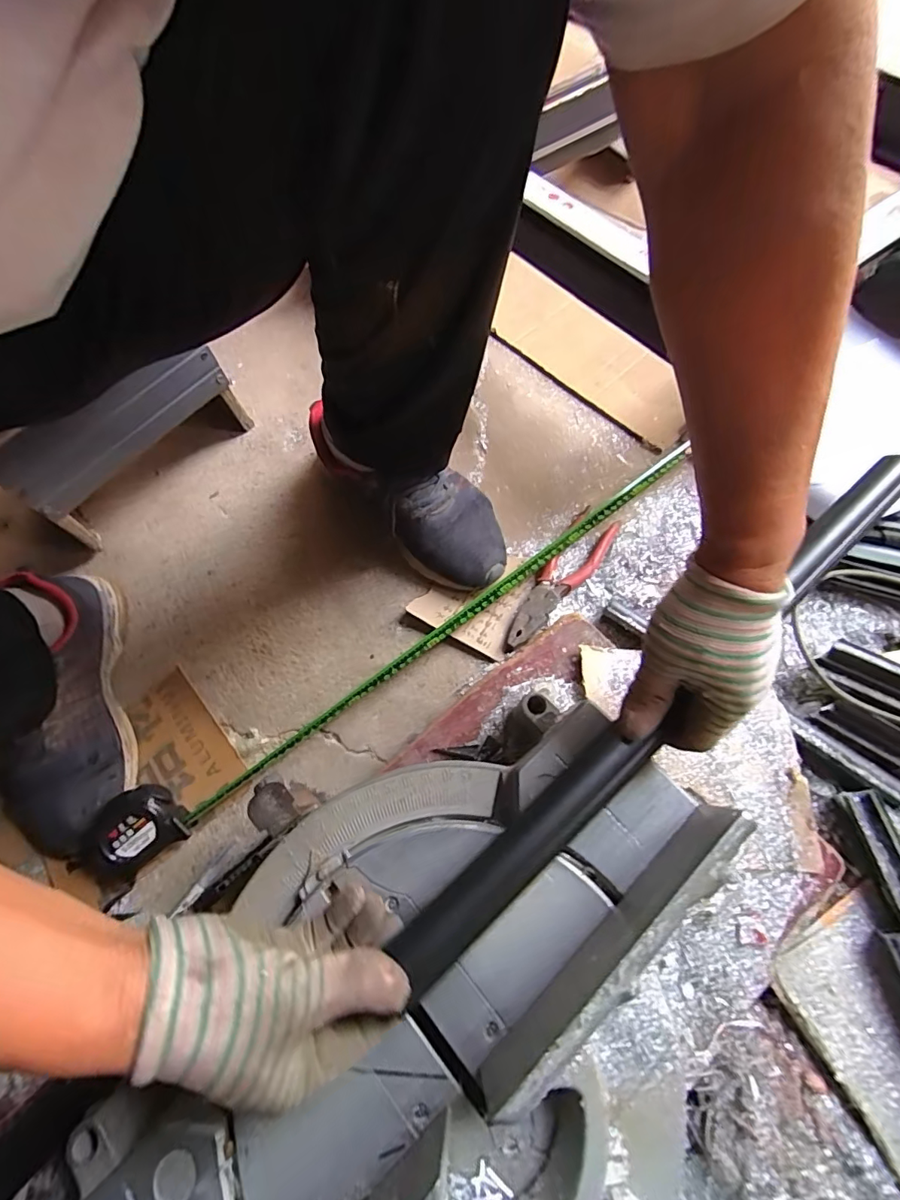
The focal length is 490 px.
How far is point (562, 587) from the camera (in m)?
0.53
